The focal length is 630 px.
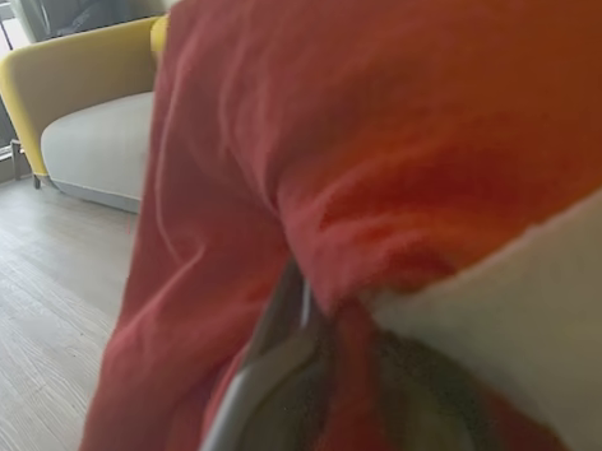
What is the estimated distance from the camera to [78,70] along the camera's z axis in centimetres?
270.5

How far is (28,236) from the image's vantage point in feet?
7.711

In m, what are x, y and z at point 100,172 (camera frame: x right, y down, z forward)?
(-0.694, -0.188, 2.245)

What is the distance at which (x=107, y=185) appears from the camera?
7.334 feet

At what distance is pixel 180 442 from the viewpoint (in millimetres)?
116

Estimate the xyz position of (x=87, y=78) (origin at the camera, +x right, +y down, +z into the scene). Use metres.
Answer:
(-0.903, -0.629, 2.717)

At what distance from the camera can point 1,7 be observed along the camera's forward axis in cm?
347.2

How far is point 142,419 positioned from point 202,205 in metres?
0.041

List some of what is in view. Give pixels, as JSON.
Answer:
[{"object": "yellow sofa", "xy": [95, 103]}, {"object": "garment", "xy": [478, 103]}]

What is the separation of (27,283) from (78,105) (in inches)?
42.40

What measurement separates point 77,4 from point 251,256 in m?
3.791

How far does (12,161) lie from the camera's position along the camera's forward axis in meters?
3.359

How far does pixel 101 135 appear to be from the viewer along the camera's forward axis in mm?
2144

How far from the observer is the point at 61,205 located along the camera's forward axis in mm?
2597
